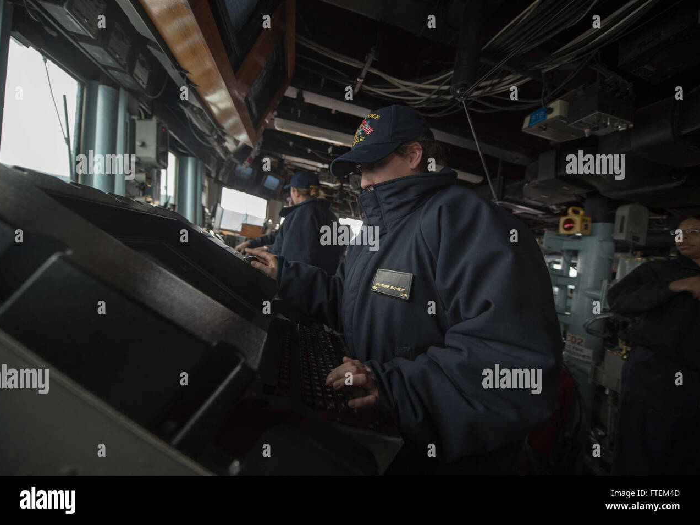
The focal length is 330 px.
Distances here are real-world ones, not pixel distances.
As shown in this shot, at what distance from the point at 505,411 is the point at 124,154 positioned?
2693 millimetres

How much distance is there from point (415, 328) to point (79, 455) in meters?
0.73

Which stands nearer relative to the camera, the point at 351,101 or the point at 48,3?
the point at 48,3

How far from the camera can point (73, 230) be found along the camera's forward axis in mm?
418

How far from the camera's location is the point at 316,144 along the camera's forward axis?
504cm

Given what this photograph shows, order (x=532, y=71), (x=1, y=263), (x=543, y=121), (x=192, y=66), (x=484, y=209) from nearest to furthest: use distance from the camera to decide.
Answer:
(x=1, y=263) → (x=484, y=209) → (x=192, y=66) → (x=532, y=71) → (x=543, y=121)

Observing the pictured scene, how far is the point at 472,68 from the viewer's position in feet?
5.72

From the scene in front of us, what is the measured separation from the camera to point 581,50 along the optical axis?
68.4 inches

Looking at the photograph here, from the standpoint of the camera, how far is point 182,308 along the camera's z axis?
448mm

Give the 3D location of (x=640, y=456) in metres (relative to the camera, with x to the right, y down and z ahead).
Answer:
(1.93, 1.28, 2.17)

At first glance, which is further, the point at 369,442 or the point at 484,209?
the point at 484,209

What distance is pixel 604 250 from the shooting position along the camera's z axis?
3.31 meters

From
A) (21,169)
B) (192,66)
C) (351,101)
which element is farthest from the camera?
(351,101)

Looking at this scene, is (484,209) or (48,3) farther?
(48,3)

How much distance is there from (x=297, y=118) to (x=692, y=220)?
3.23 metres

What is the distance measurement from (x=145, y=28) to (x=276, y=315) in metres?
1.35

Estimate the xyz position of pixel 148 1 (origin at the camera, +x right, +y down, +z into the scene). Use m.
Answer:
(-0.71, -0.92, 1.15)

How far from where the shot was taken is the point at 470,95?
2.09 meters

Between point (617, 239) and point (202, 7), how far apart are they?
3.81 m

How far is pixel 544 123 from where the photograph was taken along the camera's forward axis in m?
2.40

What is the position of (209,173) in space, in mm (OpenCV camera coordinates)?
(-2320, -1467, 5377)

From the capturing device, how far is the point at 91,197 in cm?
69
